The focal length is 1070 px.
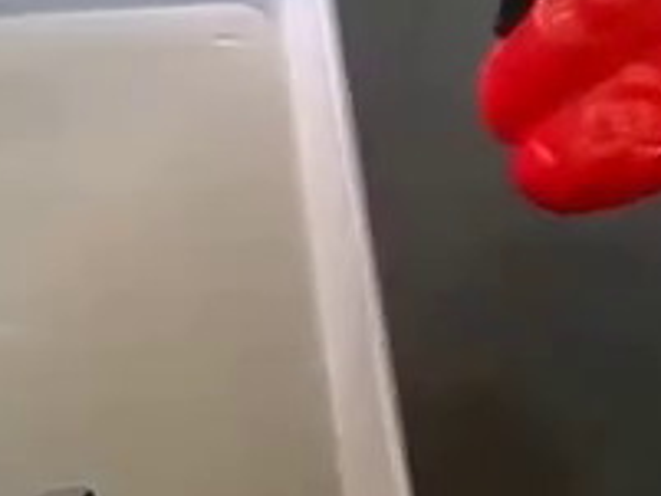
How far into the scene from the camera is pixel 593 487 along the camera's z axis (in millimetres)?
262

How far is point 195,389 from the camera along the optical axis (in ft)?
0.875

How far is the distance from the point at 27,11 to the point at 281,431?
0.164 meters

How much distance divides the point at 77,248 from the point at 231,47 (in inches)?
3.29

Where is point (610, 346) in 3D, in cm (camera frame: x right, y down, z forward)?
(7.5, 2.7, 28.5)

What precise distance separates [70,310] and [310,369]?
66 mm

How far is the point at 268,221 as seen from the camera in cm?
29.8

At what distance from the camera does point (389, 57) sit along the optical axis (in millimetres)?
337

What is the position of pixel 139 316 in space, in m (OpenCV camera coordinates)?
(-0.050, 0.019, 0.279)

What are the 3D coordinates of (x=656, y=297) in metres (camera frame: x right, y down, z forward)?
(0.090, 0.014, 0.294)

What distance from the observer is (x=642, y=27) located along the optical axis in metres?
0.233

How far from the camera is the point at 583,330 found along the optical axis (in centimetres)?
28.7

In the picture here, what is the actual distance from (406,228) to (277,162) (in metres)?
0.041

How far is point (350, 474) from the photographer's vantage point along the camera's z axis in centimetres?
25.5

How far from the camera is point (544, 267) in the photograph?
0.977ft

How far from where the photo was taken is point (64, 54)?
33.2cm

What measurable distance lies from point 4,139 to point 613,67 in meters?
0.173
